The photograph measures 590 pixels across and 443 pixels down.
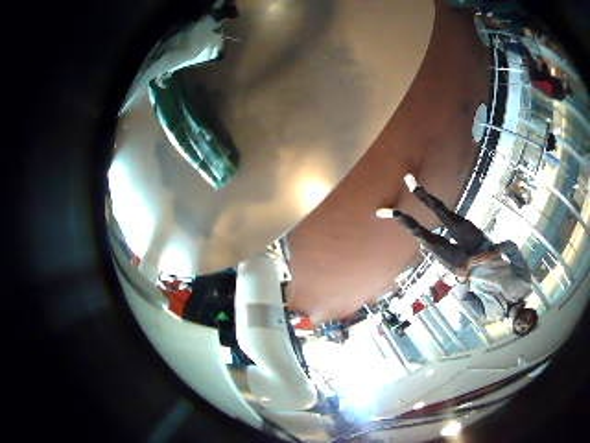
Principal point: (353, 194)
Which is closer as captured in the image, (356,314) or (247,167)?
(247,167)

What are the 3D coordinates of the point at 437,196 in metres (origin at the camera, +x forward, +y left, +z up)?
(1.934, -1.302, -0.024)

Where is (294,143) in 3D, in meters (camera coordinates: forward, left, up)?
(0.121, 0.057, 0.050)

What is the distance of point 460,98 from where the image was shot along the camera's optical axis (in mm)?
1179

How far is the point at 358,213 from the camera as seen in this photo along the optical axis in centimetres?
134.0

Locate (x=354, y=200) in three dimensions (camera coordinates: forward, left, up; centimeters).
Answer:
(123.5, -1.2, -4.7)

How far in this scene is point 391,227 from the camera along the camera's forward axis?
173.4 cm

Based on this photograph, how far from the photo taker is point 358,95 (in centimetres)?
12.1

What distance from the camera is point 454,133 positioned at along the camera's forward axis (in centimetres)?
142.1

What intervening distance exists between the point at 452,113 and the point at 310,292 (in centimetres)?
310.8

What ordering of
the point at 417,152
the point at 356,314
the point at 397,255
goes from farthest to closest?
the point at 356,314, the point at 397,255, the point at 417,152

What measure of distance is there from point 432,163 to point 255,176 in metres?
1.747

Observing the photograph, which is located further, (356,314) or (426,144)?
(356,314)

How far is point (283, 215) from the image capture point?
0.510 feet

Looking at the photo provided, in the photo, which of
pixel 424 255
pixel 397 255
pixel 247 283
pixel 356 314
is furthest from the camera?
pixel 356 314

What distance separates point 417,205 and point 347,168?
6.038 feet

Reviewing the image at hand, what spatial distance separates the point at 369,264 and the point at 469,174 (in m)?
2.492

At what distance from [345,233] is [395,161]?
2.850 feet

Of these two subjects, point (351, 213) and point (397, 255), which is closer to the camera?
point (351, 213)

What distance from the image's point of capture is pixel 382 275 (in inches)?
102.20

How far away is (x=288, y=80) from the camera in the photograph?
0.090 metres

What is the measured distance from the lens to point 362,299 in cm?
305.8

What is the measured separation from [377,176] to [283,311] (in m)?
1.140
